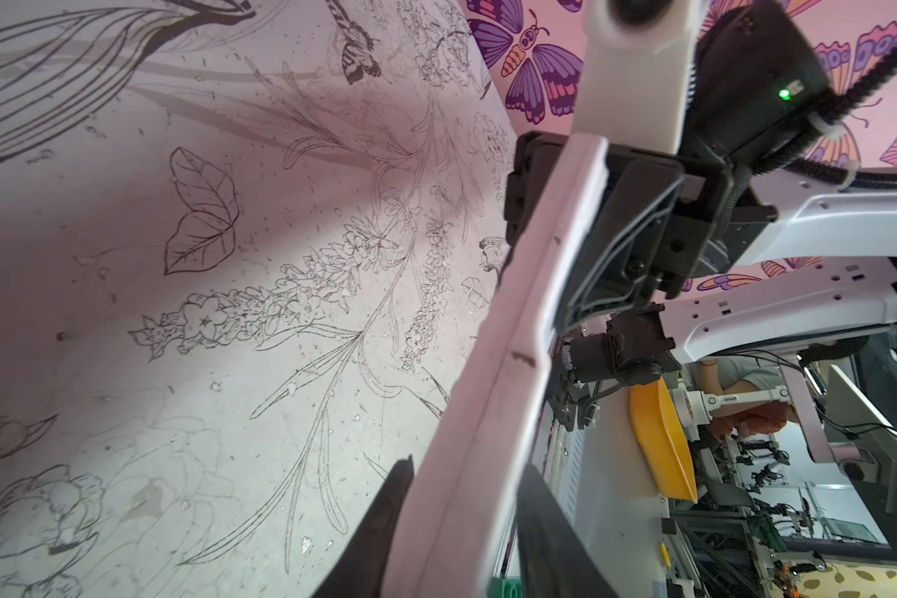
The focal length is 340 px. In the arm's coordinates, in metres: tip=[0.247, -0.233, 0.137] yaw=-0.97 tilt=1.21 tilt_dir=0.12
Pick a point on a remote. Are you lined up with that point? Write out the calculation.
Remote: pixel (503, 360)
Going straight down, the gripper lands at: (252, 492)
Error right in the picture ≈ -0.020 m (measured parallel to the ground, though from here the point appears right of the landing spot)
Error up in the picture ≈ 0.022 m
Picture right, in the arm's axes = (cos(yaw), sin(yaw)) = (cos(-0.97), sin(-0.97)) = (0.565, -0.825)
Picture up, in the arm's axes = (-sin(yaw), cos(yaw)) = (0.825, 0.565)
Move = error right × picture right + error up × picture up = -0.020 × (0.565, -0.825) + 0.022 × (0.825, 0.565) = (0.007, 0.029) m
Target = tip + move = (0.247, -0.233) + (0.007, 0.029) = (0.254, -0.204) m
Length of the move = √(0.007² + 0.029²) = 0.030 m
Lined up (within 0.02 m)? 0.030 ≥ 0.02, so no
